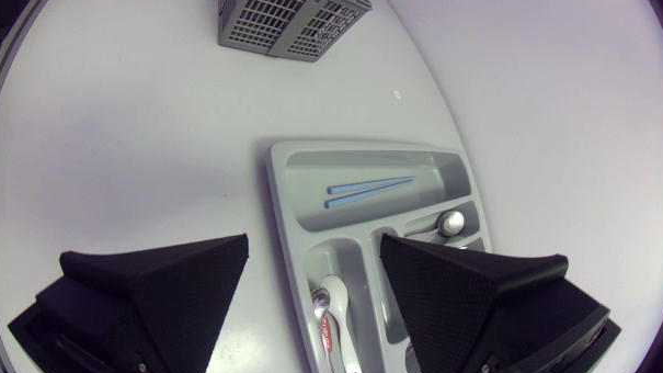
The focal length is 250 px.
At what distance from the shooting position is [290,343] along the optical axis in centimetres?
19.1

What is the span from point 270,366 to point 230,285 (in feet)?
0.48

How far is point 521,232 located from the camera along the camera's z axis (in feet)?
1.63

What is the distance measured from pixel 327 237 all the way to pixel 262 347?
11.4cm

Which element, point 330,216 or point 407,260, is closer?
point 407,260

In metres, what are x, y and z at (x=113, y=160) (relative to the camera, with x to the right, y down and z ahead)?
(-0.174, -0.019, 0.142)

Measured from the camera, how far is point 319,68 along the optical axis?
0.33 meters

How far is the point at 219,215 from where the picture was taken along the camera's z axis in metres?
0.19

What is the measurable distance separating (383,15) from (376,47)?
0.24 m

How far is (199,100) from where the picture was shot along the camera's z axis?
0.20 meters

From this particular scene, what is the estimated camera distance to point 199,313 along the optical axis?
64mm

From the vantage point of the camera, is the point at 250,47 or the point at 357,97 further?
the point at 357,97

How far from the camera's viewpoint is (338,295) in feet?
0.74

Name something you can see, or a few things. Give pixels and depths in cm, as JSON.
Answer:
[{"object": "drawer organizer", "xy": [295, 191], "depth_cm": 24.1}]

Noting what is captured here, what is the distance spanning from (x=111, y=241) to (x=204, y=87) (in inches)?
6.65

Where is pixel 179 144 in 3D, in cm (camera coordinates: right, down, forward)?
(-13.0, -3.5, 18.3)

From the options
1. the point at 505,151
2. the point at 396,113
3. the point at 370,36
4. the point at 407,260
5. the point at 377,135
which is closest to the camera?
the point at 407,260

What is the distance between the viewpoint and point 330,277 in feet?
0.76
